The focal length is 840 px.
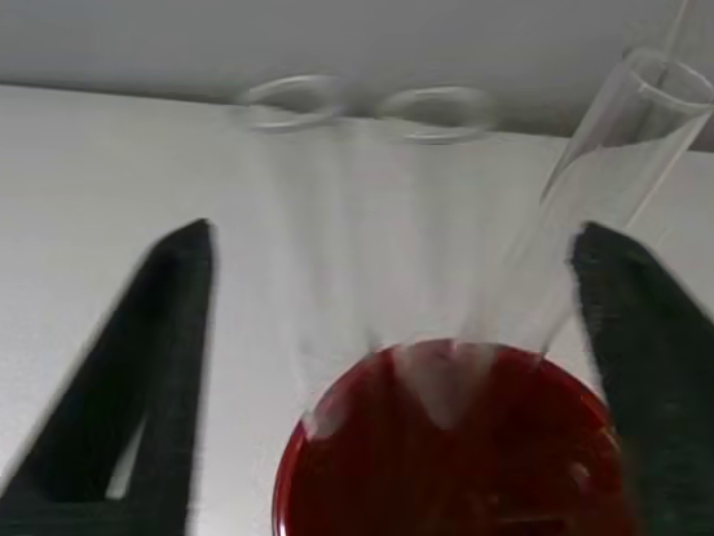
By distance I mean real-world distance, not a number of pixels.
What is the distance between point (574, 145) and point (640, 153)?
28 mm

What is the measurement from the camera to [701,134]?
1.144ft

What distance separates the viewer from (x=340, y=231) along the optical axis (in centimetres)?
33.0

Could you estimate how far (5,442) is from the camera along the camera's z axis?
287mm

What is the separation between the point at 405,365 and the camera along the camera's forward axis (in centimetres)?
20.1

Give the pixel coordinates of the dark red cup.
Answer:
[463, 526]

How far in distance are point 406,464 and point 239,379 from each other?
11.0cm

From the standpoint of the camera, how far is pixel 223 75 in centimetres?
35.6

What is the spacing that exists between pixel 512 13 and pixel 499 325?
0.115 metres

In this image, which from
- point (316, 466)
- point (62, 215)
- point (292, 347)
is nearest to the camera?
point (316, 466)

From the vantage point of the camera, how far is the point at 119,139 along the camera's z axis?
1.178 feet

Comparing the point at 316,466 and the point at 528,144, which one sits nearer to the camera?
the point at 316,466

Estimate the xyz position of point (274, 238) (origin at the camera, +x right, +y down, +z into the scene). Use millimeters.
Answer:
(-33, -11, 331)

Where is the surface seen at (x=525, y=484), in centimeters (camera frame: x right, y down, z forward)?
(4.1, 5.2, 20.3)

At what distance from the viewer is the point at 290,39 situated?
33.4cm

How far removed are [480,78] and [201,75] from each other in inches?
4.66

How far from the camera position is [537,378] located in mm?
198

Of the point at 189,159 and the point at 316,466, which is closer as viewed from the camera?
the point at 316,466
